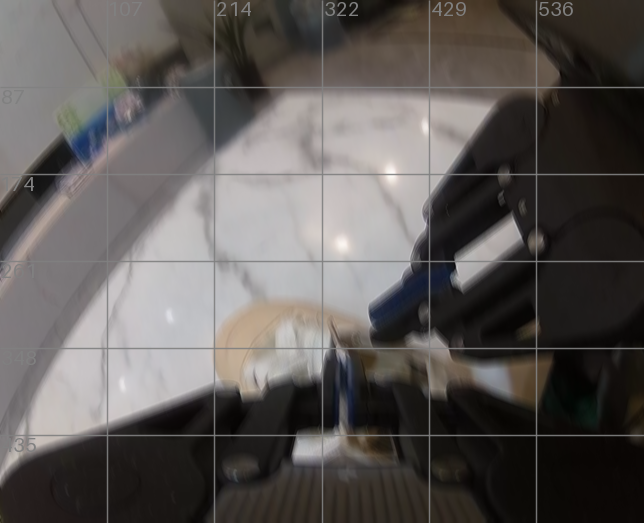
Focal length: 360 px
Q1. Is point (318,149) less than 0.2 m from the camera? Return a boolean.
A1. False

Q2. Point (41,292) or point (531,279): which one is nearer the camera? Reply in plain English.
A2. Looks like point (531,279).

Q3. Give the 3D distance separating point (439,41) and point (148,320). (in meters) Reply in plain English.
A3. Roughly 2.078 m.

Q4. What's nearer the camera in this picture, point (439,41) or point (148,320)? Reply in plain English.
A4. That would be point (148,320).

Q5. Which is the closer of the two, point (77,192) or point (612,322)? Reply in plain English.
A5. Point (612,322) is in front.

